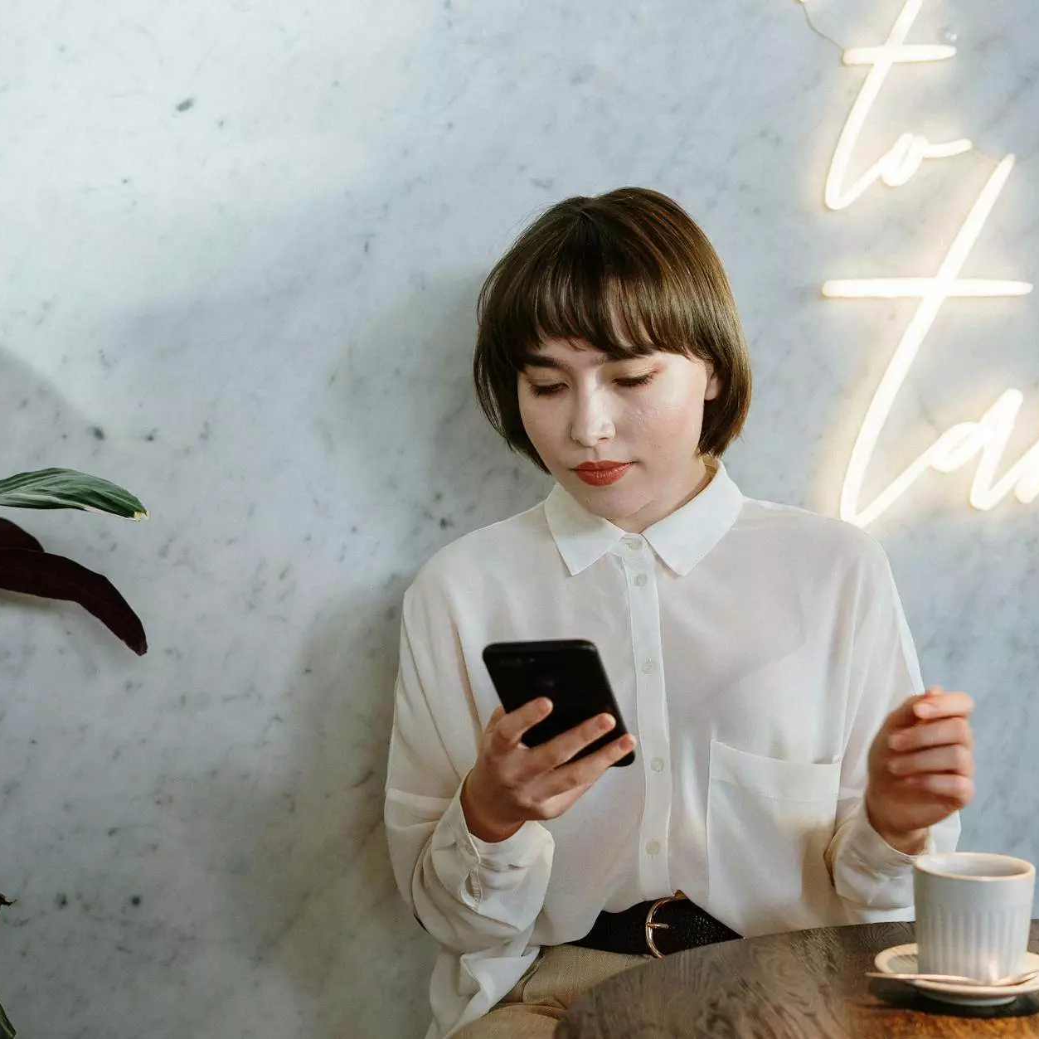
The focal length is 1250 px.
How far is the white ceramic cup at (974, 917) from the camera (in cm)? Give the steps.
Opposite edges: (978, 853), (979, 982)
Physical size ≈ 8.7 cm
Size in pixels = √((979 − 978)² + (982 − 853)²) = 129 px
Distance from the camera = focal length × physical size ÷ size in pixels = 1250 × 8.7 ÷ 129 = 84.3 cm
